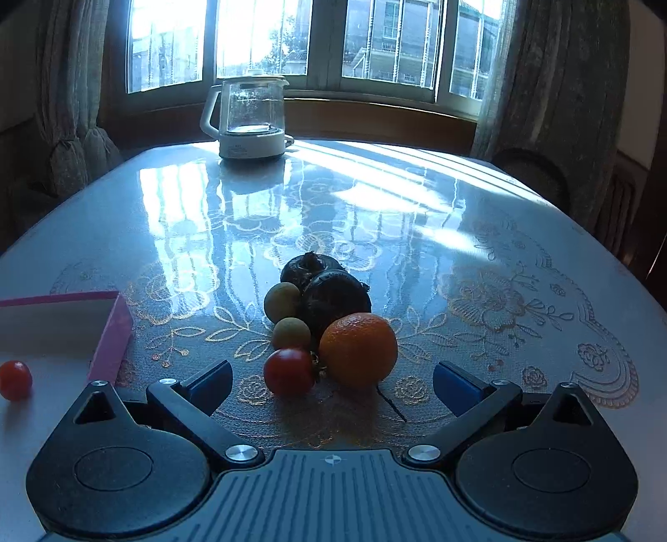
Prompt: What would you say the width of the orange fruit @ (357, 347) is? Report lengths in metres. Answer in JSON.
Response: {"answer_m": 0.039}

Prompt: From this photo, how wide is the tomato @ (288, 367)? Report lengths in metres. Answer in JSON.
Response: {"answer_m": 0.025}

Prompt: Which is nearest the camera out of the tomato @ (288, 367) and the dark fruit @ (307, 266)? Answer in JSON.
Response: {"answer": "tomato"}

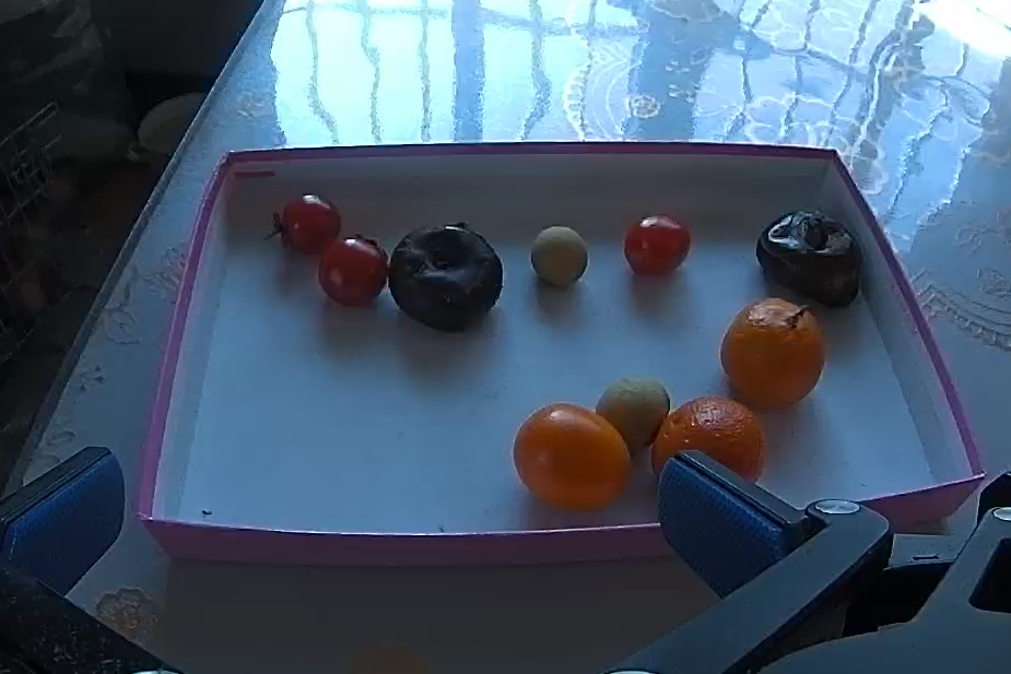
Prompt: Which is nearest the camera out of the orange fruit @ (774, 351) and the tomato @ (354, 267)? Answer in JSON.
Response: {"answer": "orange fruit"}

